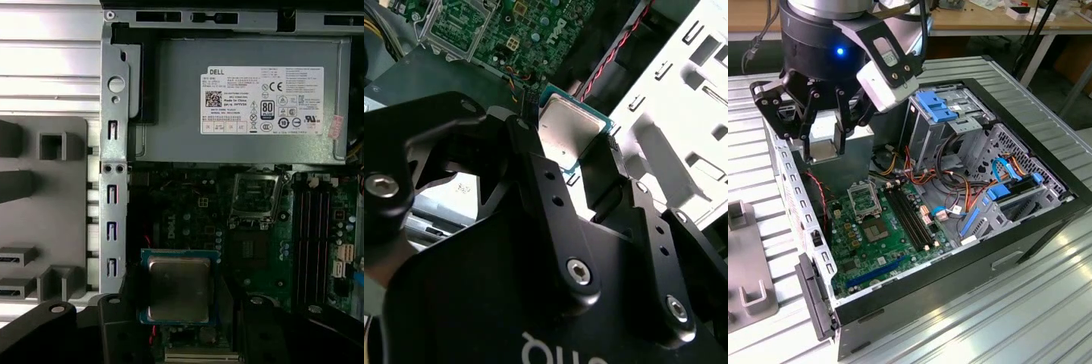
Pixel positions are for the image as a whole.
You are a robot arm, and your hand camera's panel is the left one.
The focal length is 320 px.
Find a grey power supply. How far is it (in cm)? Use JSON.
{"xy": [249, 98], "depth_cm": 20.1}
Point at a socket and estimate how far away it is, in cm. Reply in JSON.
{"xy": [257, 196], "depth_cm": 34.5}
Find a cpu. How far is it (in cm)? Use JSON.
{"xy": [178, 287], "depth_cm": 15.3}
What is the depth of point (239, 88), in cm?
20.0
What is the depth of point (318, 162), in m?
0.202
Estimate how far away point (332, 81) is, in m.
0.200
